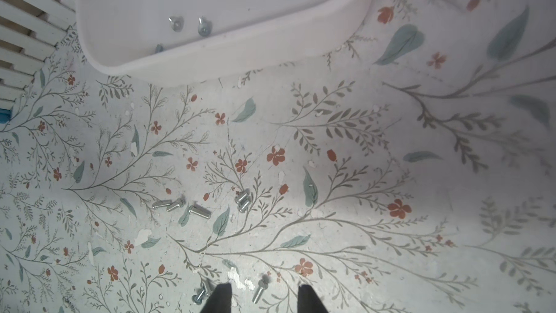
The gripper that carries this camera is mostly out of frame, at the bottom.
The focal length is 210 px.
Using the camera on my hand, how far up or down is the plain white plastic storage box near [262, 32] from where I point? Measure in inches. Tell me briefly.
Looks like 4.2 inches up.

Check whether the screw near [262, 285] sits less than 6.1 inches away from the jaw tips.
Yes.

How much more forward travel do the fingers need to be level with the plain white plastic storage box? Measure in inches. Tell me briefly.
The plain white plastic storage box: 3.3 inches.

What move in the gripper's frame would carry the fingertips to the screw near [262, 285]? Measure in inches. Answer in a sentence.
The gripper should go 0.1 inches left, 3.3 inches down and 2.8 inches forward.

